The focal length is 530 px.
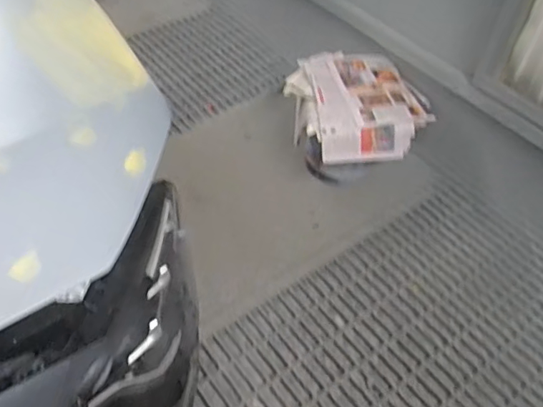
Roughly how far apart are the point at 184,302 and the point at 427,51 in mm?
1198

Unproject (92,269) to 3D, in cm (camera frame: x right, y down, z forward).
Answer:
(-20.7, 7.6, 60.8)

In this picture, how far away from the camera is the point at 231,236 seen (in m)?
1.706

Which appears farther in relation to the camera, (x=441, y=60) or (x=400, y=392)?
(x=441, y=60)

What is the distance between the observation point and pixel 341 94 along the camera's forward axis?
1655 mm

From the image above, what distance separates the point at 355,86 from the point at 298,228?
1.601ft

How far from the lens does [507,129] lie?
1608 mm

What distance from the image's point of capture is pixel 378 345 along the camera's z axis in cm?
149.5

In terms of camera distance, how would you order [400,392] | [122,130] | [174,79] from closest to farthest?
[122,130]
[400,392]
[174,79]

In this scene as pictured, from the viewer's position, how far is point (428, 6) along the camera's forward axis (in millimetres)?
1565

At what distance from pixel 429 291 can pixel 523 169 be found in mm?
468

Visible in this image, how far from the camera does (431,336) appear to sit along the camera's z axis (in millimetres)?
1514

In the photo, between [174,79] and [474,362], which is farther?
[174,79]

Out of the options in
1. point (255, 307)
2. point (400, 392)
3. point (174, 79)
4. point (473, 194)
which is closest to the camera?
point (400, 392)

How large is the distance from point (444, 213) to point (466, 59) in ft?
1.630

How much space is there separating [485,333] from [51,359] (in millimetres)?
1241

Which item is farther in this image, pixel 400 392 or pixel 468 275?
pixel 468 275

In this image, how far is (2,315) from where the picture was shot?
21.30 inches

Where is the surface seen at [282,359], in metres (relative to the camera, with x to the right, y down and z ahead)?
(0.031, 0.426, 1.449)

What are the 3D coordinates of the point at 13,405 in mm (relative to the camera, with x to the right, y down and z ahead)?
(-296, 231, 598)

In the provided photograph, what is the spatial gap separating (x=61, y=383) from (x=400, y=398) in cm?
100.1

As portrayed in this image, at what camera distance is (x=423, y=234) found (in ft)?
5.661

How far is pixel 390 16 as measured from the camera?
168.3 centimetres
